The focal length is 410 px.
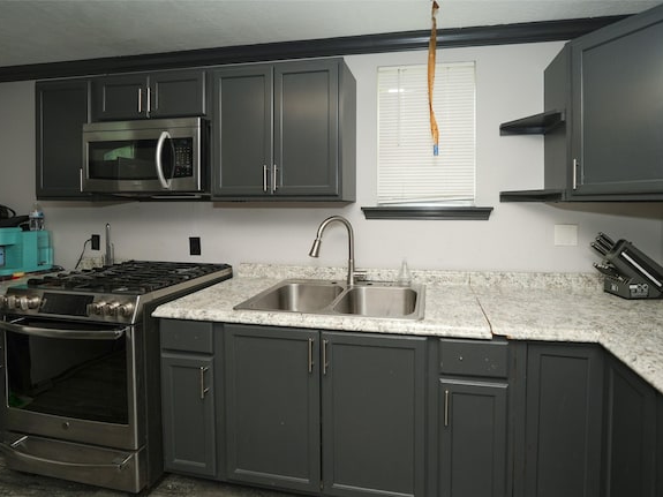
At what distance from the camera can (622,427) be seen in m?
1.35

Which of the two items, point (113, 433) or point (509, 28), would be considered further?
point (509, 28)

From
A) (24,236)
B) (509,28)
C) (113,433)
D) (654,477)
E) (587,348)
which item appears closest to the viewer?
(654,477)

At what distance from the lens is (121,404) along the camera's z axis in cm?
175

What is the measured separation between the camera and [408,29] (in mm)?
2174

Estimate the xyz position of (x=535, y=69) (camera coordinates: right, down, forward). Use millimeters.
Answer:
(1070, -938, 2165)

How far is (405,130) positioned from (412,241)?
626mm

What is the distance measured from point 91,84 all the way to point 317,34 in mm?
1295

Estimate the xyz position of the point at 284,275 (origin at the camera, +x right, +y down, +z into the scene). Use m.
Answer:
(-0.29, 0.16, 2.45)

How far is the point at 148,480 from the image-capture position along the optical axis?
1788 millimetres

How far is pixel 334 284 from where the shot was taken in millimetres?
2255

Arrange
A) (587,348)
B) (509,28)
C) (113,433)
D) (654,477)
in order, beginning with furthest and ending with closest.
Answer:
(509,28), (113,433), (587,348), (654,477)

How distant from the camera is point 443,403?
156 centimetres

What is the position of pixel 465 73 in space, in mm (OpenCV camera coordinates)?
(728, -956, 2243)

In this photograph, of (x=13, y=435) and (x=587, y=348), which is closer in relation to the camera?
(x=587, y=348)

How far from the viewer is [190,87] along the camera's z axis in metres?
2.14

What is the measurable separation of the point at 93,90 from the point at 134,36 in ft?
1.24

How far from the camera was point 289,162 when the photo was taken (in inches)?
81.6

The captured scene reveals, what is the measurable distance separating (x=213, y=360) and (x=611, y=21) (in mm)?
2481

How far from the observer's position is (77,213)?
2.80 metres

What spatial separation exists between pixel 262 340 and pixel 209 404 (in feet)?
1.26

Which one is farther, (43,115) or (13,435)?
(43,115)

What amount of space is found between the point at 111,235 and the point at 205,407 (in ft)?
5.12
